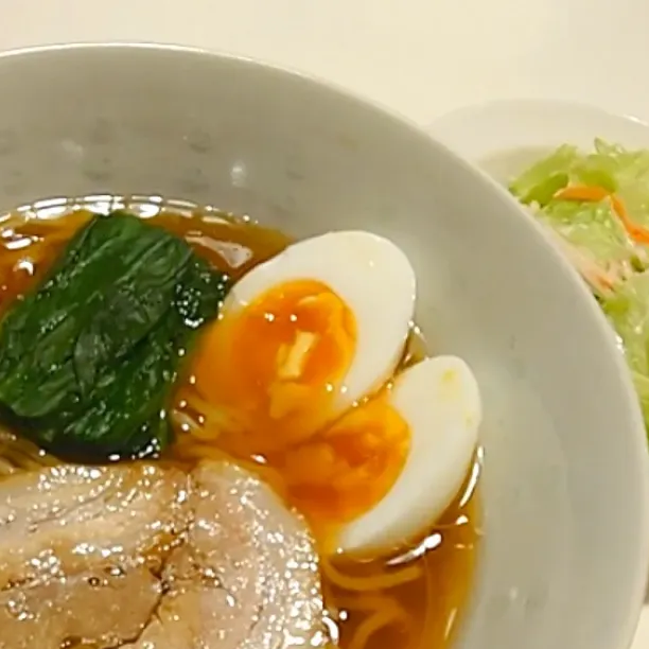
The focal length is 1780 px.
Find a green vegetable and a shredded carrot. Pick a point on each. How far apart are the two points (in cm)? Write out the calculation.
Green vegetable: at (98, 343), depth ~ 35.4 cm
Shredded carrot: at (619, 212), depth ~ 39.6 cm
Offset across the image ~ 11.8 cm
Depth offset = 39.6 - 35.4 = 4.2 cm
Total distance = sqrt(offset across the image**2 + depth offset**2) = sqrt(11.8**2 + 4.2**2) = 12.5 cm
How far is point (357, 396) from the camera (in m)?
0.350
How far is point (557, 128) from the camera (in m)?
0.403
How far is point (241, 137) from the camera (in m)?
0.349
